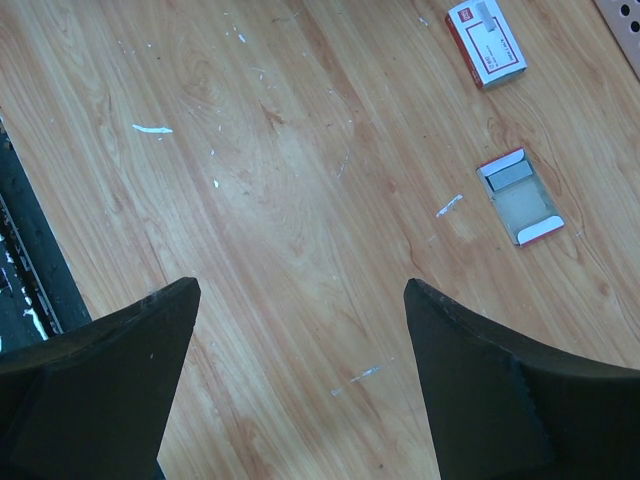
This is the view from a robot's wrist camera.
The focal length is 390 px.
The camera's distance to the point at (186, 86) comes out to 32.3 centimeters.
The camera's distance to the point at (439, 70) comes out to 31.9 centimeters.
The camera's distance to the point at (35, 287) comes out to 31.8 centimeters.
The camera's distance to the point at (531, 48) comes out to 31.8 centimeters.
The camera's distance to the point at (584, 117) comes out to 31.3 centimeters.
